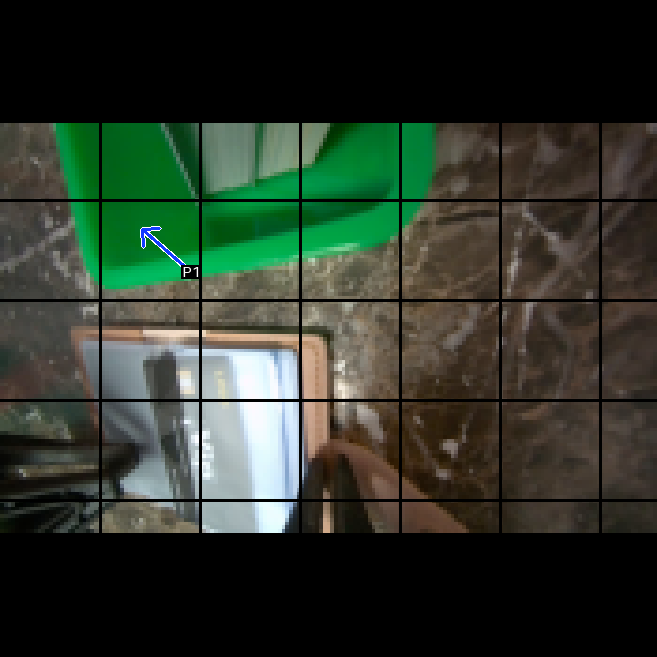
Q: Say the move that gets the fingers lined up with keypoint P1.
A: Left by 6.0 cm, then up by 8.3 cm
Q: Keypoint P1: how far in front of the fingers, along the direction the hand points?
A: 2.3 cm
